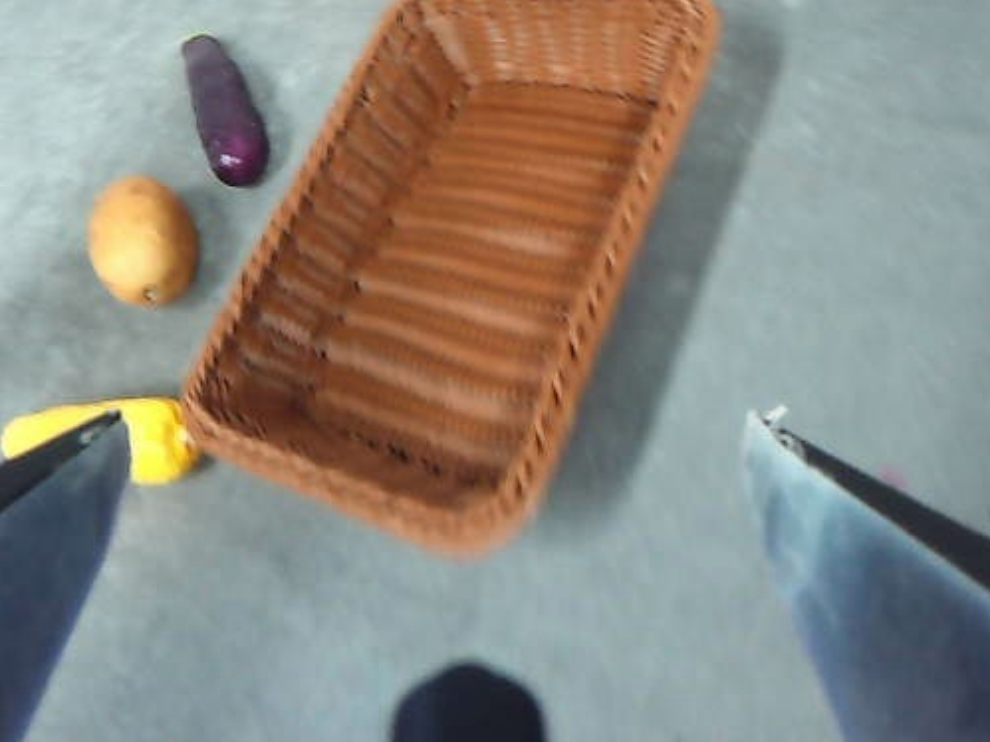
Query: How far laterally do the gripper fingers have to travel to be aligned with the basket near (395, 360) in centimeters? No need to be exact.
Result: 3cm left
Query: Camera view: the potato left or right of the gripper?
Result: Left
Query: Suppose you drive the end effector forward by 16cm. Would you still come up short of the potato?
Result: Yes
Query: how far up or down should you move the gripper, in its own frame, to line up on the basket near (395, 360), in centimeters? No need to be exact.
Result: 14cm down
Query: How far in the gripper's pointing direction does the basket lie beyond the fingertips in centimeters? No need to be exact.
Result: 29cm
